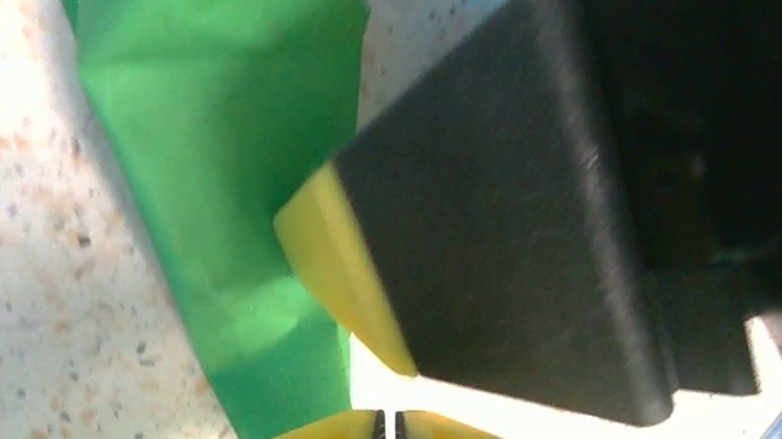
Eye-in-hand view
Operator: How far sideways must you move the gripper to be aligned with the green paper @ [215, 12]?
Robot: Left 0.031 meters.
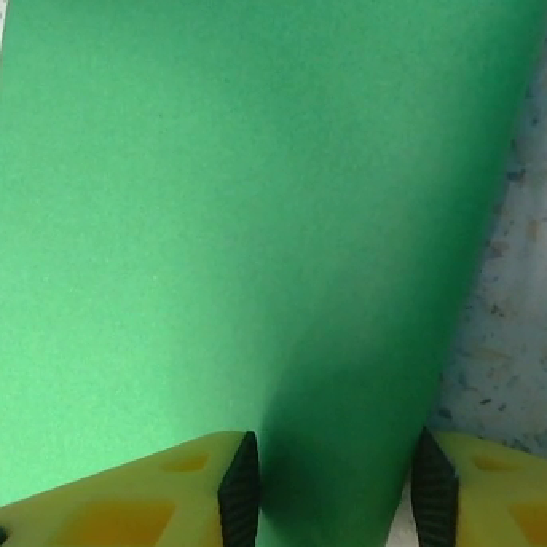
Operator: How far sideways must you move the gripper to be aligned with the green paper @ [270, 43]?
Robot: Left 0.010 meters.
